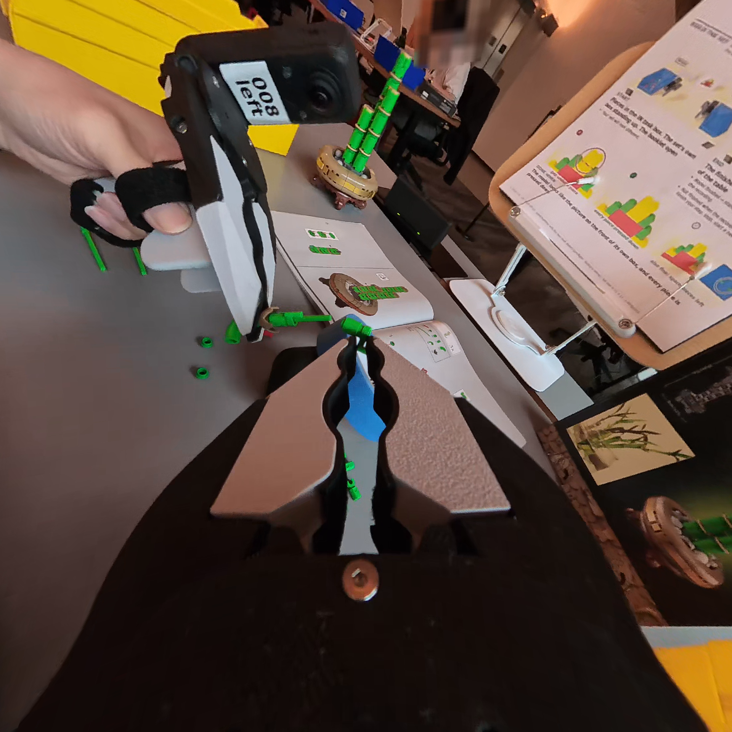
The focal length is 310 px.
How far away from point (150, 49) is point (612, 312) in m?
0.562

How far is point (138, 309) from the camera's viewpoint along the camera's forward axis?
0.219 m

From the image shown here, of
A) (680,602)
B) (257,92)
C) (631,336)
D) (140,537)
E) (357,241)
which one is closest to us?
(140,537)

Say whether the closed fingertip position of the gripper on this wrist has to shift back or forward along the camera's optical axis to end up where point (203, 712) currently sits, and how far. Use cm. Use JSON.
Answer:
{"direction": "back", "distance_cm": 11.5}

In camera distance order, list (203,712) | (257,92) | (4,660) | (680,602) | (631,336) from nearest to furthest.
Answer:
(203,712)
(4,660)
(257,92)
(680,602)
(631,336)

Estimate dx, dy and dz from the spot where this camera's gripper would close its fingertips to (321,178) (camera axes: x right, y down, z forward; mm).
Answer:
(-64, -262, 299)

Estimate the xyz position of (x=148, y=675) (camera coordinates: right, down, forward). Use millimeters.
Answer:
(-29, 41, 41)

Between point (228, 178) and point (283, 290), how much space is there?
14.4cm

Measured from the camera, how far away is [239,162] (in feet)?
0.610

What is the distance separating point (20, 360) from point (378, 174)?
678 mm

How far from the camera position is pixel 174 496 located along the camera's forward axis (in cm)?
6.8

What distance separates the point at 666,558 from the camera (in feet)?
0.888

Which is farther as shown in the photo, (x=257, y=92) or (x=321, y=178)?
(x=321, y=178)

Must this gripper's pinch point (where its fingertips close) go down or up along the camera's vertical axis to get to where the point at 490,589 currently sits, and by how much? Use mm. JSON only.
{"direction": "down", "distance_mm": 49}

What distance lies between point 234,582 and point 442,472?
47 mm

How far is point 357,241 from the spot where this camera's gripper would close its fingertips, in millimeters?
328

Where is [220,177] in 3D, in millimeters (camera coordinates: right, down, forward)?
(-73, -94, 153)

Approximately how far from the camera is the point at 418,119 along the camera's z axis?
6.967ft

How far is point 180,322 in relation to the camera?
22.9 centimetres

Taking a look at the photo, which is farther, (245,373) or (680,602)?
(680,602)

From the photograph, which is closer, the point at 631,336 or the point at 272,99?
the point at 272,99

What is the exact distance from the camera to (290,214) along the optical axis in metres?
0.391

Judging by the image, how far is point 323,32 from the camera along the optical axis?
0.169 meters

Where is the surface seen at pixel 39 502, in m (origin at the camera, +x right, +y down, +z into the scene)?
(-0.150, 0.063, 0.141)

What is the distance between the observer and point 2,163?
23.0 centimetres

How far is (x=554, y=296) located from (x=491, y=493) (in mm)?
4172

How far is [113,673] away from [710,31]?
0.625 m
